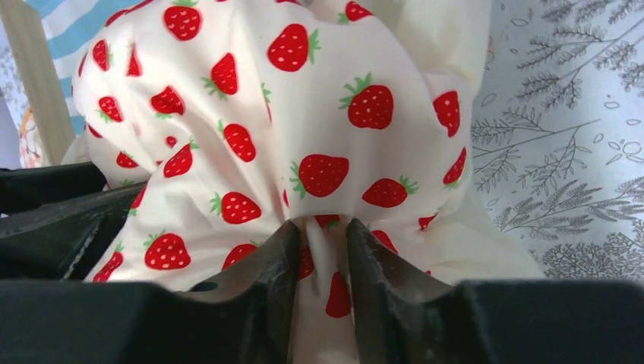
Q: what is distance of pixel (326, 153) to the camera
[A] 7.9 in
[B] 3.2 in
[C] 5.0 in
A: [C]
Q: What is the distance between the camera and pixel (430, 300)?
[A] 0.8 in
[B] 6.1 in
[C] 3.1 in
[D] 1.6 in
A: [D]
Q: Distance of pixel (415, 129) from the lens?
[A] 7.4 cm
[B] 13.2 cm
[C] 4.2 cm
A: [B]
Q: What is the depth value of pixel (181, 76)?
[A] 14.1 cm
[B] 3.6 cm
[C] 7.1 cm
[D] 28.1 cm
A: [A]
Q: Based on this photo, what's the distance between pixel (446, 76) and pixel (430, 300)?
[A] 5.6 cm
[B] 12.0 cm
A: [B]
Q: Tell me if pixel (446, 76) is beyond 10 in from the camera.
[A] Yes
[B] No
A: [B]
